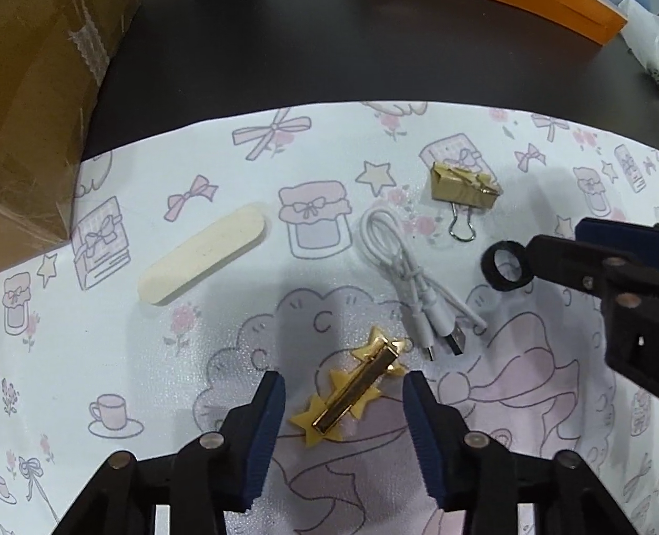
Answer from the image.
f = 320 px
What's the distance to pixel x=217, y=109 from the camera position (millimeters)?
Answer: 153
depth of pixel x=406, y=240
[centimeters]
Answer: 13.9
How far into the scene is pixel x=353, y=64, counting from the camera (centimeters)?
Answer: 16.6
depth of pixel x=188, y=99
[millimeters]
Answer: 155
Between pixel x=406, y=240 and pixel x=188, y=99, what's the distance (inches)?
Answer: 5.7
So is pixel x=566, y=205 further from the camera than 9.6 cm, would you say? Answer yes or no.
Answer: Yes
